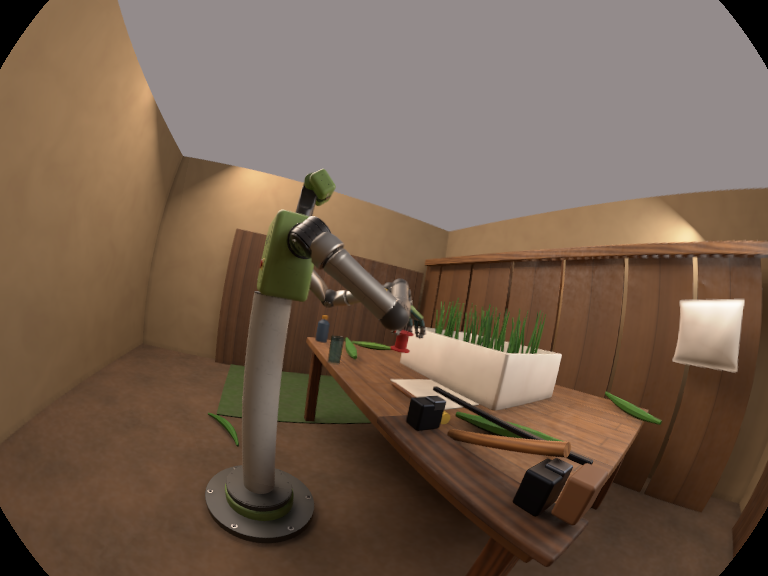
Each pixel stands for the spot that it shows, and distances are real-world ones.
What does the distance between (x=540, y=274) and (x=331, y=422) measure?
2.315m

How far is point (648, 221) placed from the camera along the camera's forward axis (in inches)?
58.03

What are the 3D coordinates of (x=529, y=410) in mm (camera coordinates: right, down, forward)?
(675, 568, 1019)

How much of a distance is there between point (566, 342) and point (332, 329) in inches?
102.82

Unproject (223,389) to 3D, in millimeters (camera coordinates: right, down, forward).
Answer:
(-1472, 931, 2015)

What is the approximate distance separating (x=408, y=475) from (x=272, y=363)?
121.2 centimetres

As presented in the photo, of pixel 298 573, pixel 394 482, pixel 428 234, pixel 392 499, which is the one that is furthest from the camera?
pixel 428 234

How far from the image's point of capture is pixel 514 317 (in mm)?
2446

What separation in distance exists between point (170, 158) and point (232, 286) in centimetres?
173.3

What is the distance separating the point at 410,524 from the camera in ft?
3.132

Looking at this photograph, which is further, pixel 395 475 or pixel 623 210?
pixel 623 210

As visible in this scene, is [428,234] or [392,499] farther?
[428,234]

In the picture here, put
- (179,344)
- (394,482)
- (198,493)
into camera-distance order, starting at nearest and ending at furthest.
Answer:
(198,493) < (394,482) < (179,344)

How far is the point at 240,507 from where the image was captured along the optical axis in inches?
29.12

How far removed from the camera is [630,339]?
1.354 m

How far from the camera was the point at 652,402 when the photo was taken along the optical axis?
105.9 cm

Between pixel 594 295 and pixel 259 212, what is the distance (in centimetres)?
361.3

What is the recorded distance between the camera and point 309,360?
3.149 meters

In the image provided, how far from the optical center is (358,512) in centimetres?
100.7

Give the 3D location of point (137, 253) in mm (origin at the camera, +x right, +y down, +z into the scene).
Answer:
(-2583, -362, 1929)

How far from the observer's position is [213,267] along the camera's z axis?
2.716m

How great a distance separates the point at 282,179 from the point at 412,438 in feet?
10.774

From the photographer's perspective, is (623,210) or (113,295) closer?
(113,295)
